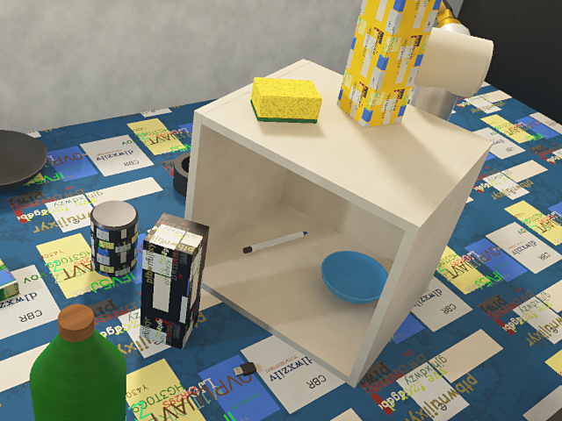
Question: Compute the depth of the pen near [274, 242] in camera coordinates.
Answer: 42.9 inches

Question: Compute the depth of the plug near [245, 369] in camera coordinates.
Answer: 34.6 inches

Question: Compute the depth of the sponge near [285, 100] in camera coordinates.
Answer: 32.4 inches

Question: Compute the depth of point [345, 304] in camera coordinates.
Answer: 39.7 inches

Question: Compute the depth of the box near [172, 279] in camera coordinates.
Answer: 32.0 inches

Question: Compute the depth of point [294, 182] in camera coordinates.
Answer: 46.0 inches

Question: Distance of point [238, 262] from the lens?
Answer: 41.2 inches

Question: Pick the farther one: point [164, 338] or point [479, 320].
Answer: point [479, 320]

